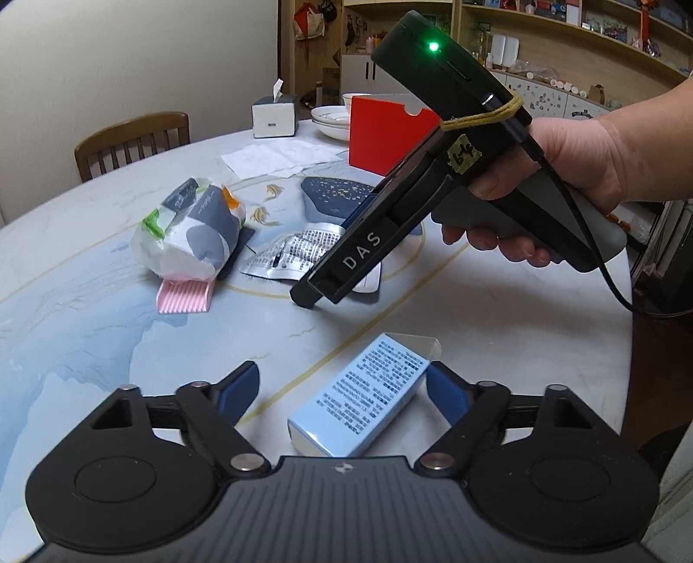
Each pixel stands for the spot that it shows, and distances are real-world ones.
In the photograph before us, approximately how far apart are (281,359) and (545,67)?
2259 mm

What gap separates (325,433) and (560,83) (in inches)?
85.48

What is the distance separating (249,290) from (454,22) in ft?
7.603

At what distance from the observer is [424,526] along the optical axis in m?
0.042

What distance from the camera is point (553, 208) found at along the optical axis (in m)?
0.157

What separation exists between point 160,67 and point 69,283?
3.601 ft

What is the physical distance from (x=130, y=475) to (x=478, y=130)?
6.73 inches

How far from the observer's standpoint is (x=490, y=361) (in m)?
0.192

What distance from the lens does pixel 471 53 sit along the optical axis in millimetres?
1670

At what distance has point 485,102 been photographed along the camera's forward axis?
113mm

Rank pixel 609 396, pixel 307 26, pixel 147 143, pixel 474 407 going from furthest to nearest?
pixel 307 26
pixel 147 143
pixel 609 396
pixel 474 407

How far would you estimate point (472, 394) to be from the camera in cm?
9.9

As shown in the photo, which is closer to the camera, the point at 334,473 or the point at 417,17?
the point at 334,473

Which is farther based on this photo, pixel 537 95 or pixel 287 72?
pixel 287 72

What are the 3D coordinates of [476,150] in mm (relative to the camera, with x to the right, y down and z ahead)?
(62, -63, 132)

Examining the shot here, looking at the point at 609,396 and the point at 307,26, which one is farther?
the point at 307,26

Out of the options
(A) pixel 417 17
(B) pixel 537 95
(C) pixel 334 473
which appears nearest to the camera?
(C) pixel 334 473

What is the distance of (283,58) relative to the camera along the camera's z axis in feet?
8.477

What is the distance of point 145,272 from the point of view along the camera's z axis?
0.251 metres

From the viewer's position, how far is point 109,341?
18.9 centimetres

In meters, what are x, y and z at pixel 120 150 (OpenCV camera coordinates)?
(-0.820, -0.506, 0.907)

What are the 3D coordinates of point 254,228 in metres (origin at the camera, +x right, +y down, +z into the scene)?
(-0.088, -0.059, 0.310)

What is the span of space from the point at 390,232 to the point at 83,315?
249 millimetres
